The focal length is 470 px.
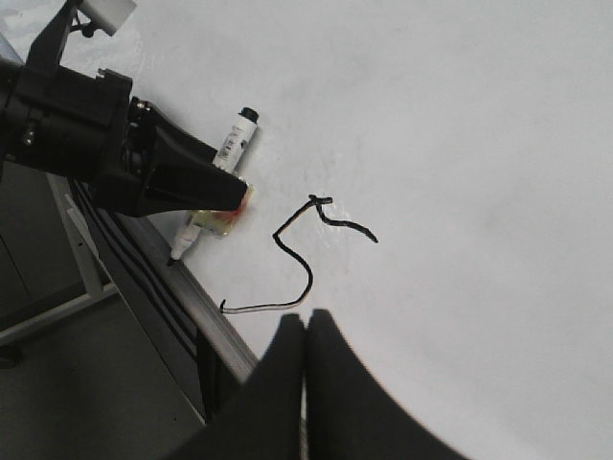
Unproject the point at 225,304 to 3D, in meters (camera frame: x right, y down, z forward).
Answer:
(-0.061, 0.061, 0.340)

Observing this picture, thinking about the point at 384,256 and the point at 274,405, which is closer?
the point at 274,405

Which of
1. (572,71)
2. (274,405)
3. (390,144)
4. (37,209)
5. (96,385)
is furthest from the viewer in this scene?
(96,385)

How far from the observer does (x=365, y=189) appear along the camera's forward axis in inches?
11.89

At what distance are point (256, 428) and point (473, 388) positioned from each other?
21.0 cm

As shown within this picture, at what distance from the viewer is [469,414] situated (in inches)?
9.65

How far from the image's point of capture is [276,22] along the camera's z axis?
37.2 centimetres

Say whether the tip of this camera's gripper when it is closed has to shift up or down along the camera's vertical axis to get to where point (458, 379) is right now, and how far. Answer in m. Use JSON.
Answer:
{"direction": "down", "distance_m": 0.053}

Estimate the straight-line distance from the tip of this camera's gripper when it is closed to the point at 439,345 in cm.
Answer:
16.3

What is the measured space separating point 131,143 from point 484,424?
245 millimetres

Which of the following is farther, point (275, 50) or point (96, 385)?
point (96, 385)

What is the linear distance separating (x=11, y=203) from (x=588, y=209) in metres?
1.149

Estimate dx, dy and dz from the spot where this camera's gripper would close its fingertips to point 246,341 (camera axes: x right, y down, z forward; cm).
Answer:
(-4.5, 5.2, 20.6)

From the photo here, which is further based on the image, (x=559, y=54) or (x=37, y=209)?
(x=37, y=209)

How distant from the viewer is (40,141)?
0.845ft

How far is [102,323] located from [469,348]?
119.8cm

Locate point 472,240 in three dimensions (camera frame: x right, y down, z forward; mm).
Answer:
(90, 11, 262)

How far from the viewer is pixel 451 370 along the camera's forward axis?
0.254 m

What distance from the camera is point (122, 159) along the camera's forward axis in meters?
0.262

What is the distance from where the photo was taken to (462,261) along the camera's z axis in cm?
26.2

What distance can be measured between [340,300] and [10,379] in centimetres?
130.3

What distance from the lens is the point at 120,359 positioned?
119.2cm

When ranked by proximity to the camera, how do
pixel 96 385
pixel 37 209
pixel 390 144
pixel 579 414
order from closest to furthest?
pixel 579 414
pixel 390 144
pixel 37 209
pixel 96 385

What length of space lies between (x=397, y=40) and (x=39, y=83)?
8.49 inches

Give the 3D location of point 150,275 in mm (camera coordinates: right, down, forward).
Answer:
(-131, 46, 386)

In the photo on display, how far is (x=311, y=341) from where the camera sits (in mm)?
95

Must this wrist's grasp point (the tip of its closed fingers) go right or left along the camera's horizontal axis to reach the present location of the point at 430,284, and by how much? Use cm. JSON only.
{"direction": "right", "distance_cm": 6.8}
